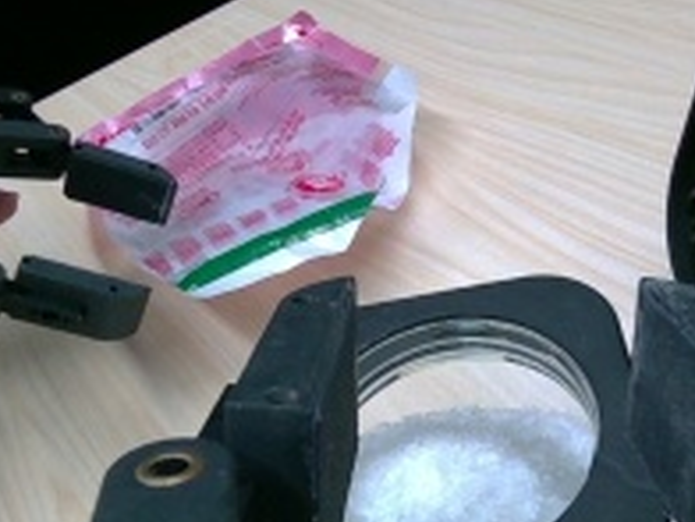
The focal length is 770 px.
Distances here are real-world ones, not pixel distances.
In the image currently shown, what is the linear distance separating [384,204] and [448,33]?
17.3 cm

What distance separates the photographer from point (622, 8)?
0.413 metres

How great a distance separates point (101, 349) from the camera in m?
0.320

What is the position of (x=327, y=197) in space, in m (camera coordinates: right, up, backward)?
(-0.006, 0.024, -0.293)

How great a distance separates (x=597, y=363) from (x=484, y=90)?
0.870ft

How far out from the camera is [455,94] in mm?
391

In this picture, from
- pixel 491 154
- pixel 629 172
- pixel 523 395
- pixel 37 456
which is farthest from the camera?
pixel 491 154

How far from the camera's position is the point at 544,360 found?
0.158 m

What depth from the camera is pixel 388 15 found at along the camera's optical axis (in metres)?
0.480

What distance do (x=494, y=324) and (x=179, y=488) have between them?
0.347 ft

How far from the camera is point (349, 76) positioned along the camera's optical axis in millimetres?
374

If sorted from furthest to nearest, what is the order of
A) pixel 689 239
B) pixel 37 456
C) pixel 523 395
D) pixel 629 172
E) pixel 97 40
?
pixel 97 40
pixel 629 172
pixel 37 456
pixel 523 395
pixel 689 239

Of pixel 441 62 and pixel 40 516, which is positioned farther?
pixel 441 62

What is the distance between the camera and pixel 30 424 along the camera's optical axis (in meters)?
0.301

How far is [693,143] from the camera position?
0.139 meters

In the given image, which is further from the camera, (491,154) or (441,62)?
(441,62)

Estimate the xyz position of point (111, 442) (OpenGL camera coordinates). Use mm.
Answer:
(-83, -64, -281)

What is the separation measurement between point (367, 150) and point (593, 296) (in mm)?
172

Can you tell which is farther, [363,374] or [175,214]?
[175,214]

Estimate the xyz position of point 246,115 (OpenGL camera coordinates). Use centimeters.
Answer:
(-4.6, 6.8, -37.3)

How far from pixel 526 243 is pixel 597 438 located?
16.7 centimetres

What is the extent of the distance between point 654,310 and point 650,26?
0.348m

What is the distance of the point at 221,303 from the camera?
0.322 meters
